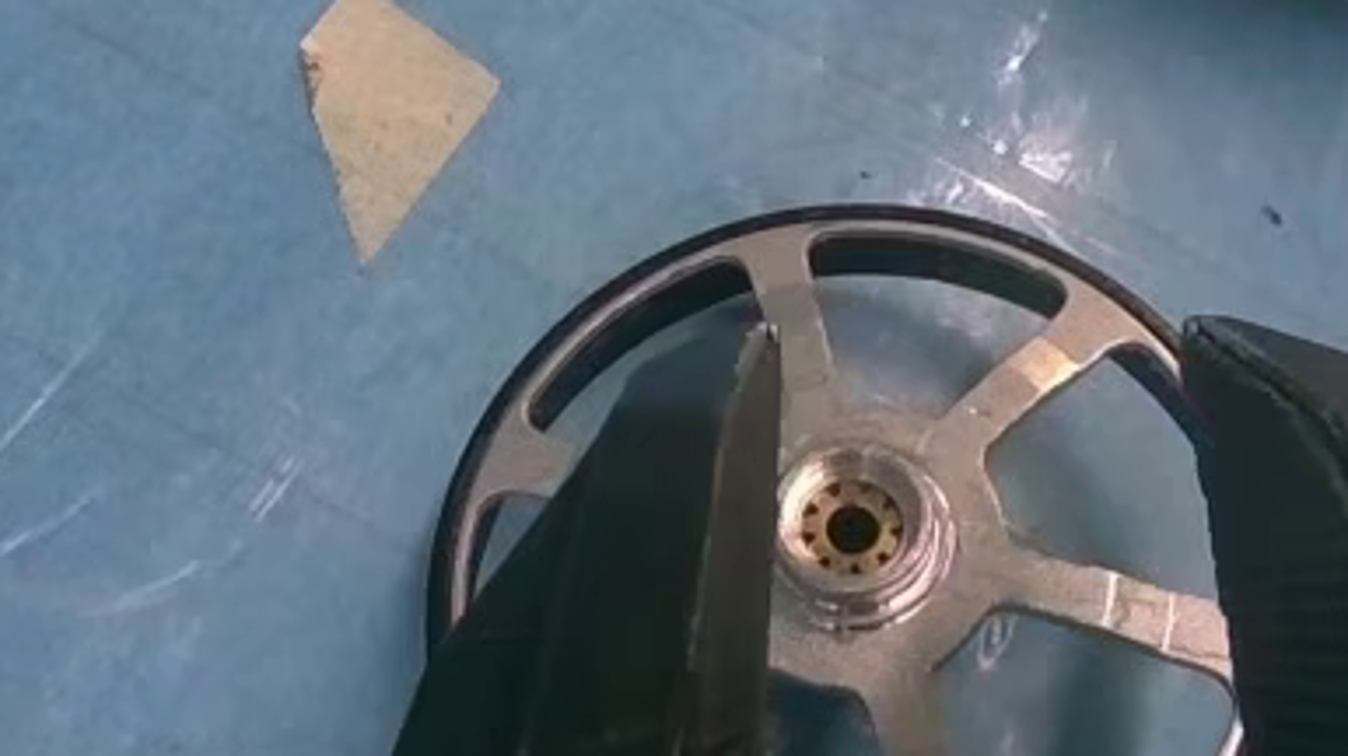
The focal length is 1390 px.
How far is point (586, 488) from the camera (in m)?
0.073
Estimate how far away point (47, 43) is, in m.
0.167
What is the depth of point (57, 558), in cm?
14.5
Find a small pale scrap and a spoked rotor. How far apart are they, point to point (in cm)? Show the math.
Small pale scrap: at (393, 103), depth ≈ 17.2 cm
Spoked rotor: at (859, 645), depth ≈ 12.5 cm
Offset across the image ≈ 7.8 cm
Depth offset = 17.2 - 12.5 = 4.7 cm
Total distance = √(offset across the image² + depth offset²) = √(7.8² + 4.7²) = 9.1 cm
